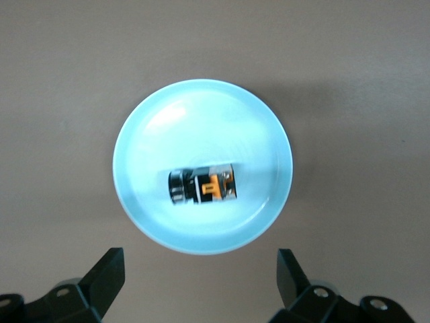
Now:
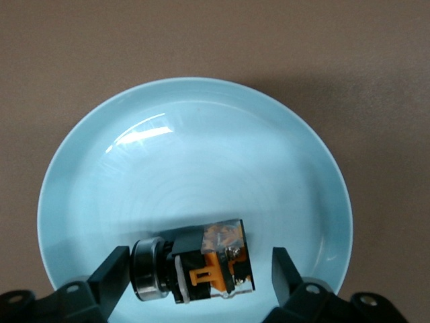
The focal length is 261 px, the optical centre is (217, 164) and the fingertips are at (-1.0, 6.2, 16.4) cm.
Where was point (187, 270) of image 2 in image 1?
[201, 185]
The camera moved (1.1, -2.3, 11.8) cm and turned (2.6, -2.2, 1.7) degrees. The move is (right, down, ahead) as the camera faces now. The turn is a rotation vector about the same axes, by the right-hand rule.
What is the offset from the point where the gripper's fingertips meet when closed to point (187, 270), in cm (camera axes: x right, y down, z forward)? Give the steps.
In image 1: (201, 185)
Lens distortion: small
Without the rotation = (201, 185) rotated by (-2.6, 2.2, -1.7) degrees = (212, 197)
Shift in y = 197 - 270 = -73 px
Pixels from centre = 197 - 164 = 33 px
Depth = (focal length · move down - pixels from centre · move ahead) / shift = (261 · (-2.3) - 33 · 11.8) / (-73) = (-600.3 - 389.4) / (-73) = -989.7 / (-73) = 13.6 cm
Right of the camera = (x - centre x) · depth / focal length = (187 - 217) · 13.6 / 261 = -1.6 cm
Down from the camera = (y - centre y) · depth / focal length = (270 - 164) · 13.6 / 261 = 5.5 cm
Offset = (right, down, depth) - fingertips = (-1.6, 5.5, 13.6) - (-1.0, 6.2, 16.4) = (-0.6, -0.7, -2.8) cm
If I closed now, would that point be between the fingertips? maybe
